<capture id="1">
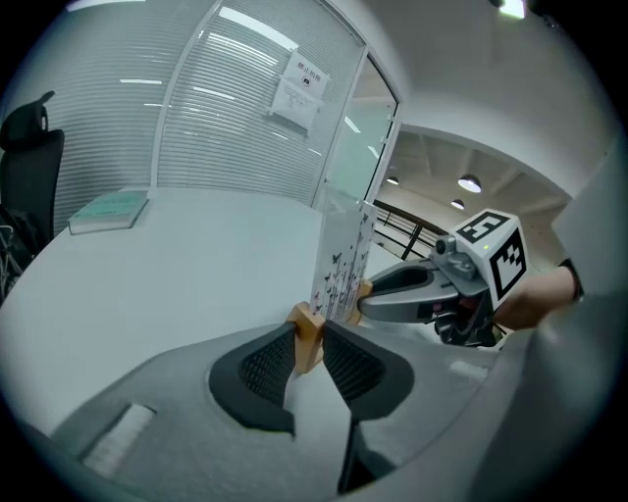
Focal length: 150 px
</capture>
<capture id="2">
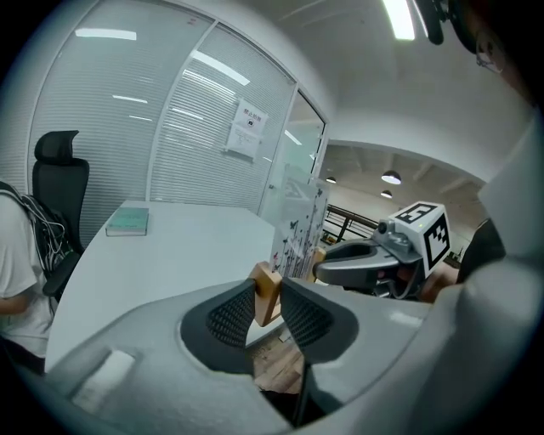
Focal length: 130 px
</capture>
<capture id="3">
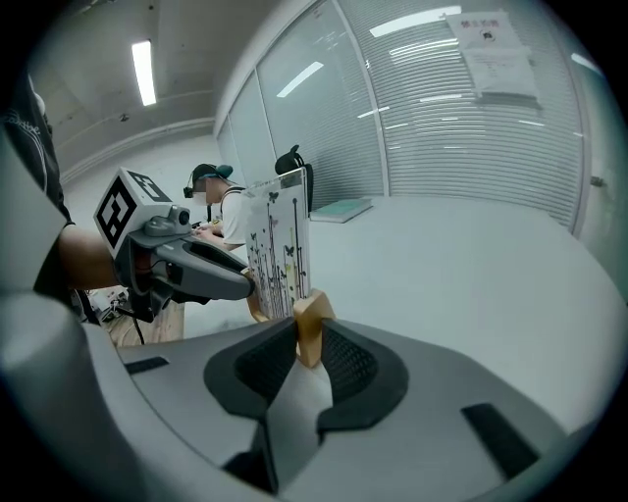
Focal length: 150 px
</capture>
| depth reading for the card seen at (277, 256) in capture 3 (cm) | 11.6 |
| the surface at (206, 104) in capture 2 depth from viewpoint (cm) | 74.6 |
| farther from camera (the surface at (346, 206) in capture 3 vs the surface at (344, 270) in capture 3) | surface at (346, 206) in capture 3 |
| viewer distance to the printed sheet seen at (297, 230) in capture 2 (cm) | 11.8 |
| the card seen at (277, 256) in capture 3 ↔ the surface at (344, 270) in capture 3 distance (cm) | 18.4 |
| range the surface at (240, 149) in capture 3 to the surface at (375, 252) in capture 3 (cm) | 249.9 |
